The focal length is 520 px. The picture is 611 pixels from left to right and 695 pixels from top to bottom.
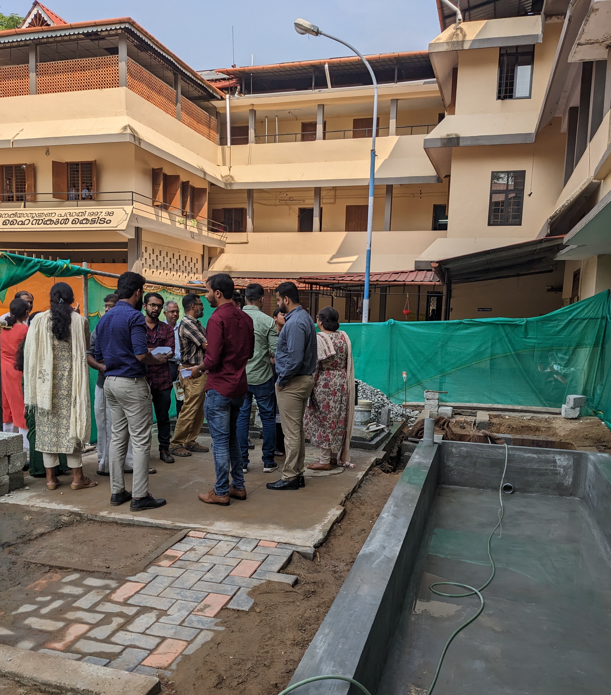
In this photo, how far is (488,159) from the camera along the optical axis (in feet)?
51.9

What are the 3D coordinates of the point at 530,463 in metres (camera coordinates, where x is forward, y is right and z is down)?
(5.41, 2.33, 1.20)

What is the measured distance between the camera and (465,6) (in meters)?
14.7

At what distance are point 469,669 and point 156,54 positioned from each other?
18.9 metres

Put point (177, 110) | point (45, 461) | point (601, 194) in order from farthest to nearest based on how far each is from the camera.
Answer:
1. point (177, 110)
2. point (601, 194)
3. point (45, 461)

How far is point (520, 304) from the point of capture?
17156mm

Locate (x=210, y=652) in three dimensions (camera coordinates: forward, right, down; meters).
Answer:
(2.56, -0.47, 1.50)

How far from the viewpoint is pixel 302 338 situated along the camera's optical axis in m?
4.81

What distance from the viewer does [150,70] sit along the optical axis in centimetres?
1852

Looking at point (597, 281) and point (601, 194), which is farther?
point (597, 281)

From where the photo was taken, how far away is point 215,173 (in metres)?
20.7

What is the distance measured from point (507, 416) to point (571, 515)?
4546 mm

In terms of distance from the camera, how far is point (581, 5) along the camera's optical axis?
786cm

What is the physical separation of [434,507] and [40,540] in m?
3.40

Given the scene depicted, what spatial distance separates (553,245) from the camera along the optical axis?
9.97 metres

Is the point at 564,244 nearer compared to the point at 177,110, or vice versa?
the point at 564,244

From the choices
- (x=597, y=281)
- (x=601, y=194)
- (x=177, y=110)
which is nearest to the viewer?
(x=601, y=194)

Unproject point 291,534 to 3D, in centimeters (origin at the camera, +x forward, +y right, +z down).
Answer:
(394, -10, 141)

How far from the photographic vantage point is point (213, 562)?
3463 millimetres

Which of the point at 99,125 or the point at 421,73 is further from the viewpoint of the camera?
the point at 421,73

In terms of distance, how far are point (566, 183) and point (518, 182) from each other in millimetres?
2829

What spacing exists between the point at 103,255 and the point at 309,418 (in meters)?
14.9

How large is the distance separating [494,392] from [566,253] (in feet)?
9.40
